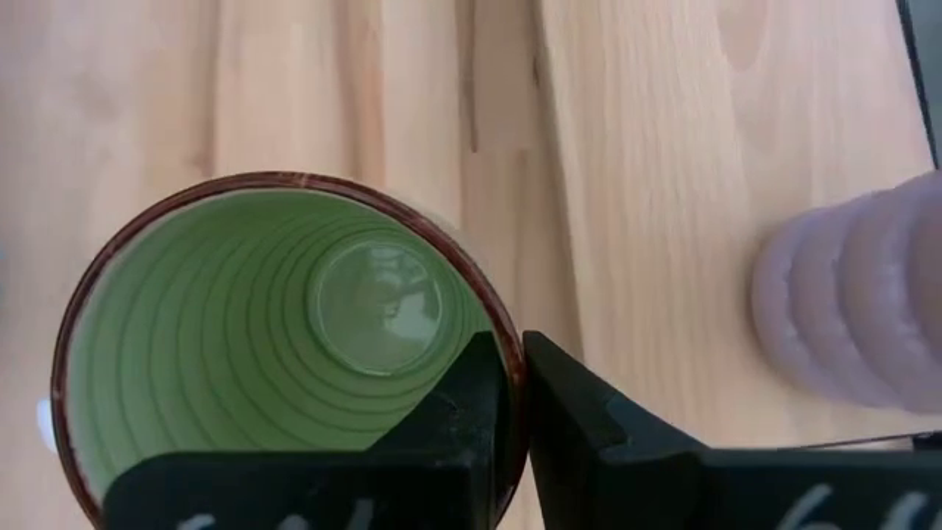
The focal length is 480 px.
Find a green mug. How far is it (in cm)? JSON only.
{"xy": [283, 304], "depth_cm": 15.9}
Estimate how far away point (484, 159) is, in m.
0.276
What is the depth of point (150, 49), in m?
0.274
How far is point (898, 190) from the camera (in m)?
0.173
